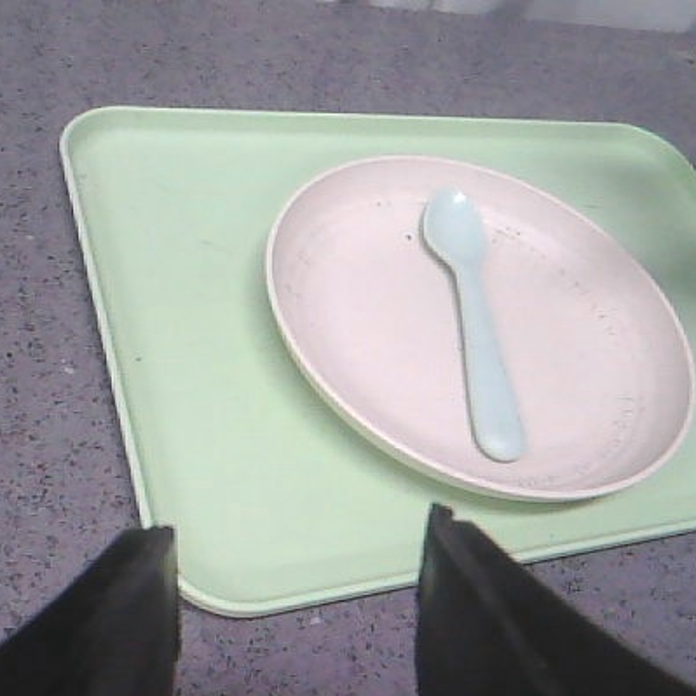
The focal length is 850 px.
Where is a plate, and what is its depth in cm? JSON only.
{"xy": [597, 353], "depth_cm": 41.1}
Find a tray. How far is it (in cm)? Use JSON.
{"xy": [290, 513], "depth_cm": 32.0}
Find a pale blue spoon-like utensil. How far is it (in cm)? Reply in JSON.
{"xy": [454, 222], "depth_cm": 43.7}
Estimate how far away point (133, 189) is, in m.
0.409
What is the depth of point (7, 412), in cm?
31.9
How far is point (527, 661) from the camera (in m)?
0.082
